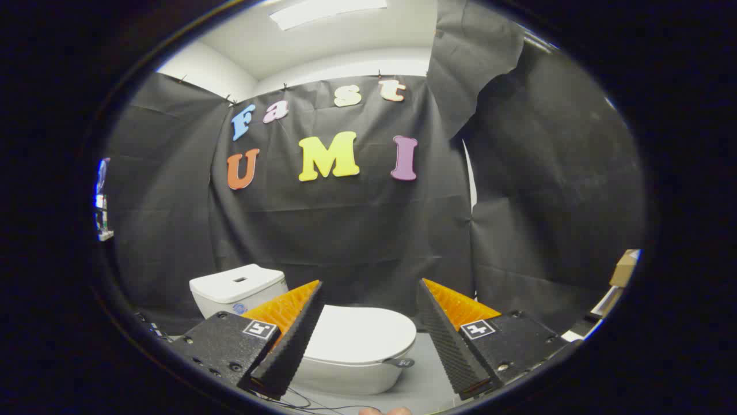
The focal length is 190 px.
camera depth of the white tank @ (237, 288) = 38 centimeters
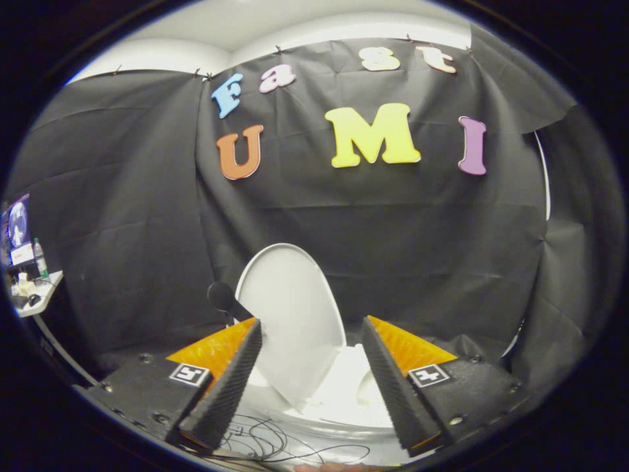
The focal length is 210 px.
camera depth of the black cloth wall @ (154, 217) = 89 centimeters
